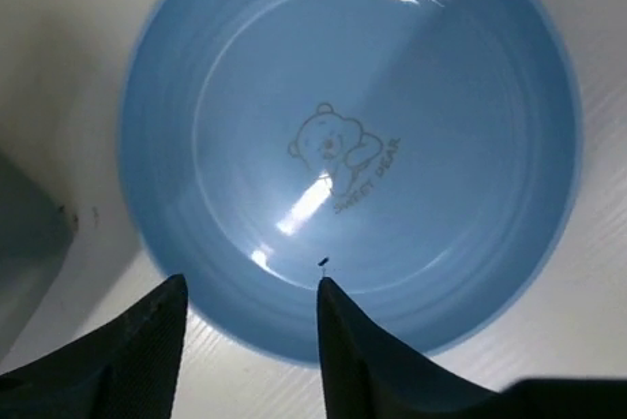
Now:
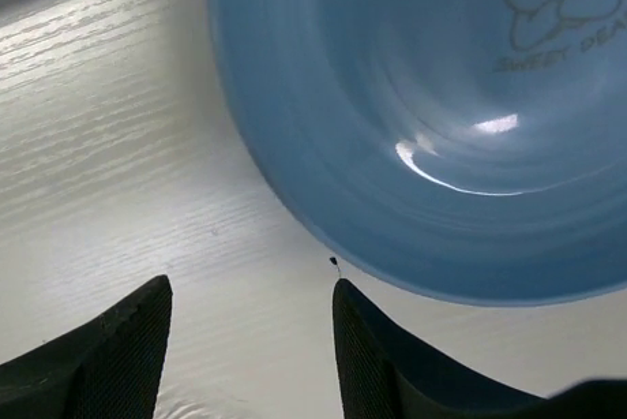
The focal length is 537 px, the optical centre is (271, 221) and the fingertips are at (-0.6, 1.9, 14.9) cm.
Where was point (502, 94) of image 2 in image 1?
[348, 225]
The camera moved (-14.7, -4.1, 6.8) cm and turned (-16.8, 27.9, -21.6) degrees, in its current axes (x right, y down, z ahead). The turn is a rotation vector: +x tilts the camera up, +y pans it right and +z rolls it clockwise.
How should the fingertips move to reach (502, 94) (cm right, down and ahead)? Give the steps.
In image 1: (348, 225)
Lens distortion: small
With the camera's turn undone = (348, 225) rotated by (16.8, -27.9, 21.6) degrees = (106, 38)
Disparity in x = 106 − 502 = -396 px
Pixels from centre = 106 − 271 = -165 px
Depth = (focal length × move right − pixels from centre × move ahead) / disparity = (537 × (-14.7) − (-165) × 6.8) / (-396) = (-7893.9 − (-1122)) / (-396) = -6771.9 / (-396) = 17.1 cm
Right of the camera = (x − centre x) × depth / focal length = (502 − 271) × 17.1 / 537 = 7.4 cm
Down from the camera = (y − centre y) × depth / focal length = (94 − 221) × 17.1 / 537 = -4.0 cm
Offset = (right, down, depth) − fingertips = (7.4, -4.0, 17.1) − (-0.6, 1.9, 14.9) = (8.0, -5.9, 2.2) cm
Between the fingers? no
